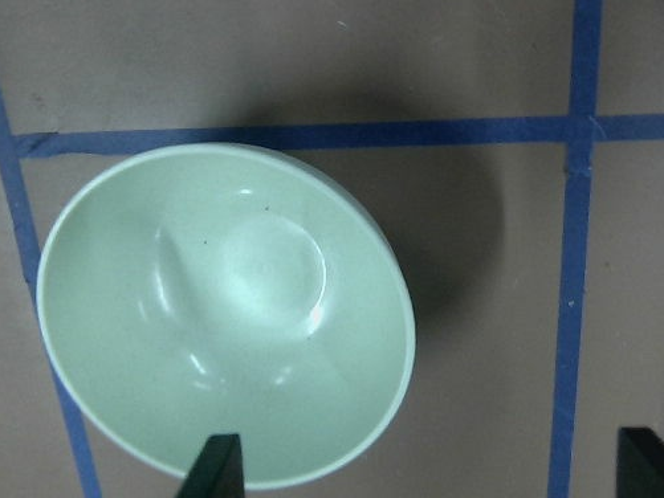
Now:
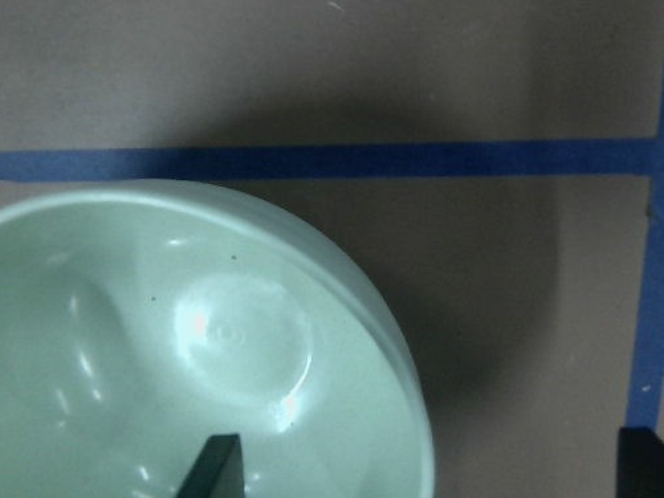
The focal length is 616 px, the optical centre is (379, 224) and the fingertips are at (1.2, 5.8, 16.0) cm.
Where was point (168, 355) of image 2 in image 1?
[215, 286]
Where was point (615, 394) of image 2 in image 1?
[549, 308]
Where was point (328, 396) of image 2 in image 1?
[337, 311]
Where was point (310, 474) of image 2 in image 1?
[324, 373]
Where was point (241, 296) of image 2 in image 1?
[271, 238]
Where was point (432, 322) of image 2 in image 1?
[413, 256]
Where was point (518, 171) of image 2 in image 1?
[473, 141]
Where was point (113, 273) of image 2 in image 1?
[177, 223]
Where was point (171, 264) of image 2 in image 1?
[219, 214]
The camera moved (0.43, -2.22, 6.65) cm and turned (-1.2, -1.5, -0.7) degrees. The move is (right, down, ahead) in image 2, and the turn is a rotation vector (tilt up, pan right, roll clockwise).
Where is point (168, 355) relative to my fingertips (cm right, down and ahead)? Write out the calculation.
Match in image 1: (215, 286)
Lens distortion: small
Corrected for the turn = (215, 286) rotated by (1.2, 1.5, 0.7) degrees = (232, 271)
Shift in y = 271 - 355 = -84 px
Pixels from centre = 271 - 224 = 47 px
Depth = (focal length * move down - pixels from centre * move ahead) / shift = (616 * (-2.22) - 47 * 6.65) / (-84) = (-1367.52 - 312.55) / (-84) = -1680.07 / (-84) = 20.0 cm
Right of the camera = (x - centre x) * depth / focal length = (168 - 379) * 20.0 / 616 = -6.9 cm
Down from the camera = (y - centre y) * depth / focal length = (355 - 224) * 20.0 / 616 = 4.3 cm
Offset = (right, down, depth) - fingertips = (-6.9, 4.3, 20.0) - (1.2, 5.8, 16.0) = (-8.1, -1.5, 4.0) cm
Is that point where the fingertips would close? no
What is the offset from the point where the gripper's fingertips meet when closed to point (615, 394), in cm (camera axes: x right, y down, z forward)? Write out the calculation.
Match in image 1: (549, 308)
Lens distortion: small
Corrected for the turn = (549, 308) rotated by (1.2, 1.5, 0.7) degrees = (565, 298)
Shift in y = 298 - 394 = -96 px
Pixels from centre = 298 - 224 = 74 px
Depth = (focal length * move down - pixels from centre * move ahead) / shift = (616 * (-2.22) - 74 * 6.65) / (-96) = (-1367.52 - 492.1) / (-96) = -1859.62 / (-96) = 19.4 cm
Right of the camera = (x - centre x) * depth / focal length = (615 - 379) * 19.4 / 616 = 7.4 cm
Down from the camera = (y - centre y) * depth / focal length = (394 - 224) * 19.4 / 616 = 5.4 cm
Offset = (right, down, depth) - fingertips = (7.4, 5.4, 19.4) - (1.2, 5.8, 16.0) = (6.2, -0.4, 3.4) cm
Is that point where the fingertips would close? no
